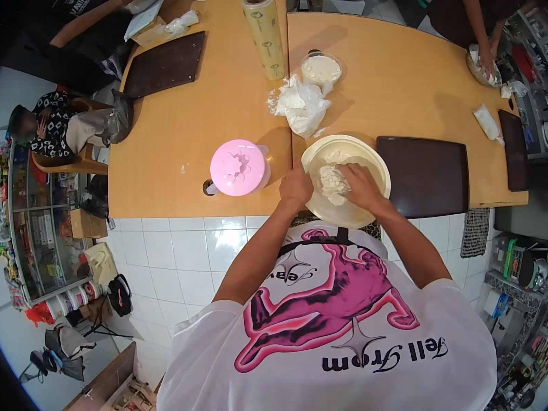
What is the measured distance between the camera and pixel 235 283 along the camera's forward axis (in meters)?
0.346

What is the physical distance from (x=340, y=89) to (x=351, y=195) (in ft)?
1.095

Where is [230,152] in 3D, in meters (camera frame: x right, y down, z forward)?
(-0.092, -0.109, 0.422)

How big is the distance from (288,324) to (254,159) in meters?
0.318

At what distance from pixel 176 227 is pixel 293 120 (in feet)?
4.084

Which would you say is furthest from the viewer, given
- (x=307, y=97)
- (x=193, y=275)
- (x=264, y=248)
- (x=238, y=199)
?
(x=193, y=275)

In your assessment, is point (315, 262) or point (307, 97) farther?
point (307, 97)

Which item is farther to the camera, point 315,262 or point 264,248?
point 264,248

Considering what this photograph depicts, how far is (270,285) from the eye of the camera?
29.5cm

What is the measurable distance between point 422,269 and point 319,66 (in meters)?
0.588

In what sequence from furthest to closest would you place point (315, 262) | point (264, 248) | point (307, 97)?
point (307, 97)
point (264, 248)
point (315, 262)

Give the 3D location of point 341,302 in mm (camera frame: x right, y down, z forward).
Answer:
(86, 127, 244)

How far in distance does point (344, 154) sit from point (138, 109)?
74.0 cm

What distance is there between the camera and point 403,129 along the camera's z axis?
518mm

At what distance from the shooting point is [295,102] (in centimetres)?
50.4

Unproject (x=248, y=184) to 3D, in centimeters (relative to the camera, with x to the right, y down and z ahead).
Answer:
(-5.4, -4.3, 43.4)

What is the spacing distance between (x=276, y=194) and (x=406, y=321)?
0.449 meters

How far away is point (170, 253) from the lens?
1.428m

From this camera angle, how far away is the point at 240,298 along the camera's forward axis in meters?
0.322

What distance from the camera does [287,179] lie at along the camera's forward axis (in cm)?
47.3

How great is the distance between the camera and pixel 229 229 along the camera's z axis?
4.559 feet

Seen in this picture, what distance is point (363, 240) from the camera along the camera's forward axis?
431 millimetres
